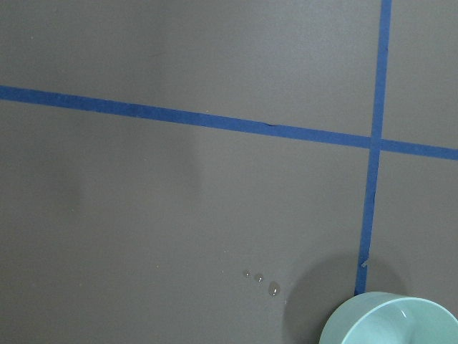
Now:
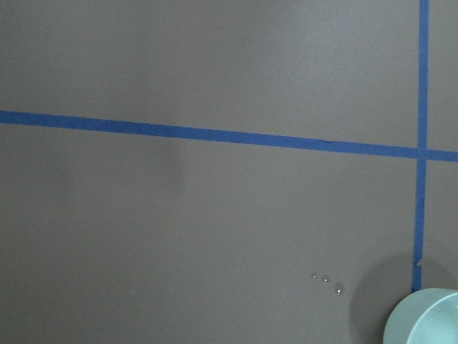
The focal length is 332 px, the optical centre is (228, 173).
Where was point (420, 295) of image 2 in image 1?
[361, 299]
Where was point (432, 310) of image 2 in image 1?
[375, 315]
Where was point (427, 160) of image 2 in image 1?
[381, 151]
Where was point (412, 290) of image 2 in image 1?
[355, 293]
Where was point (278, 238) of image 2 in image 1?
[207, 230]
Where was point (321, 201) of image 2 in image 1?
[259, 190]
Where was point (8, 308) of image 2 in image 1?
out of view
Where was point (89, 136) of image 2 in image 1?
out of view
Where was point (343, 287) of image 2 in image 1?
[278, 287]
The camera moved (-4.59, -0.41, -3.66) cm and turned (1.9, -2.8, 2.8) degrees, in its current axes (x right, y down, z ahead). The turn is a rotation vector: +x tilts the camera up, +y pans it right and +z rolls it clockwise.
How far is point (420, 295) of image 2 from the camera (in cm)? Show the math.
Match in image 1: (361, 299)
Lens distortion: small
Without the rotation = (361, 299) rotated by (-1.9, 2.8, -2.8) degrees = (389, 307)
Parallax in x = 389 - 420 = -31 px
Pixels from centre = 389 - 228 = 161 px
Depth = (focal length · move right - pixels from centre · move ahead) / parallax = (332 · (-4.59) - 161 · (-3.66)) / (-31) = (-1523.88 - (-589.26)) / (-31) = -934.62 / (-31) = 30.1 cm
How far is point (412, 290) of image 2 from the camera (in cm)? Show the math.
Match in image 1: (355, 293)
Lens distortion: small
Without the rotation = (355, 293) rotated by (-1.9, 2.8, -2.8) degrees = (382, 301)
Parallax in x = 382 - 412 = -30 px
Pixels from centre = 382 - 228 = 154 px
Depth = (focal length · move right - pixels from centre · move ahead) / parallax = (332 · (-4.59) - 154 · (-3.66)) / (-30) = (-1523.88 - (-563.64)) / (-30) = -960.24 / (-30) = 32.0 cm
